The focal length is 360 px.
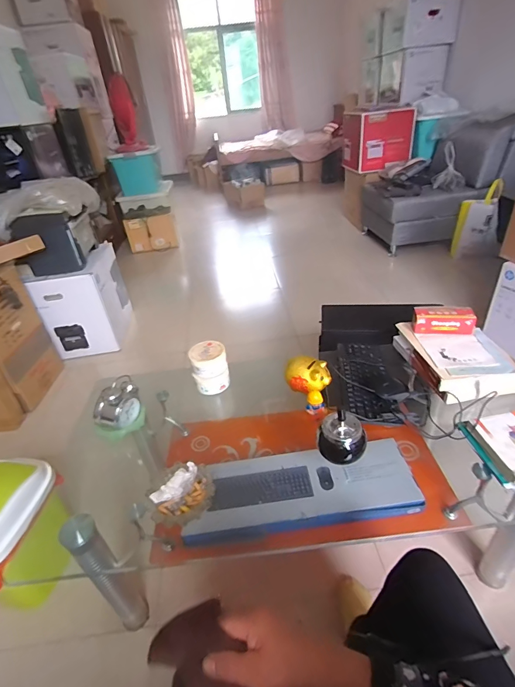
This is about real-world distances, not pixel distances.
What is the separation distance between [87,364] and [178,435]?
1.219m

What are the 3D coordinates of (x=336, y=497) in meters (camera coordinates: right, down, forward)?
(0.186, 0.361, 0.835)

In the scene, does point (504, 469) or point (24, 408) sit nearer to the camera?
point (504, 469)

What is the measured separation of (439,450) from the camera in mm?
1197

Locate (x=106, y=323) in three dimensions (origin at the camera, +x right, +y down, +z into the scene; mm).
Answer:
(-851, -114, 2008)

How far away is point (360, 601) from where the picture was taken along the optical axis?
954mm

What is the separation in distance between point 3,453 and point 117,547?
29.19 inches

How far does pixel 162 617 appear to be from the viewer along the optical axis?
1029 millimetres

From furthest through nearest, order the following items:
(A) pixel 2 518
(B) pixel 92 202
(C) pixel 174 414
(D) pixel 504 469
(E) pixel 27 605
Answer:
1. (B) pixel 92 202
2. (C) pixel 174 414
3. (E) pixel 27 605
4. (A) pixel 2 518
5. (D) pixel 504 469

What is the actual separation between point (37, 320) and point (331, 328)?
1.560m

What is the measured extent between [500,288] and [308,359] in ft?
4.449

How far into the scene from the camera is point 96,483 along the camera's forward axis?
1.389 meters

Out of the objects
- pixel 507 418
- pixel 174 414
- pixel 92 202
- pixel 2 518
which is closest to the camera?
pixel 507 418

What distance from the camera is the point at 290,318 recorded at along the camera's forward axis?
232.6 centimetres

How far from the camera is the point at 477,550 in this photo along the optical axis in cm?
107.4

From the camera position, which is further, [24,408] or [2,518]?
[24,408]

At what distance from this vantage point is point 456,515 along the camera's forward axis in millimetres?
842

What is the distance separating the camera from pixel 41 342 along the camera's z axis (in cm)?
190.6

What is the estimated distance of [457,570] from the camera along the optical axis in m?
1.042

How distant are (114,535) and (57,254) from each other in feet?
4.603

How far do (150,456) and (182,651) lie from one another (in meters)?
0.911

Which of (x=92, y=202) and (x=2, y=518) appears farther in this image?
(x=92, y=202)

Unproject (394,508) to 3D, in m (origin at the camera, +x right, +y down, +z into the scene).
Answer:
(0.318, 0.383, 0.827)
